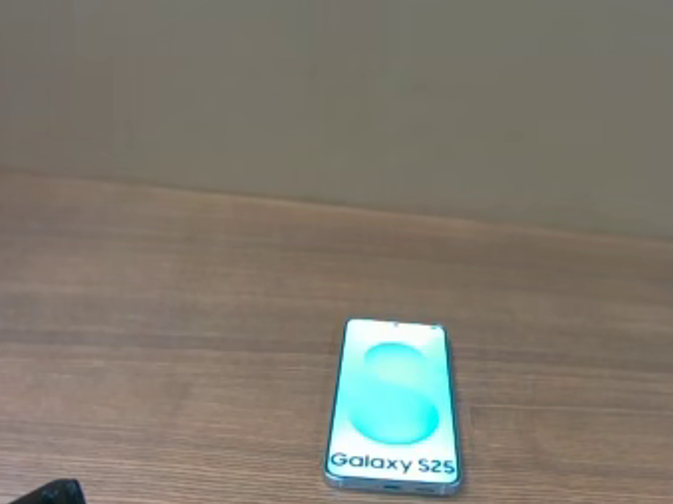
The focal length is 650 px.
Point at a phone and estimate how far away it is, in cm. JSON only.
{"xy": [396, 427], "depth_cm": 35.1}
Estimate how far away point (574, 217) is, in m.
0.638
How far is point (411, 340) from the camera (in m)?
0.424
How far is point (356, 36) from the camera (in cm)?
54.2
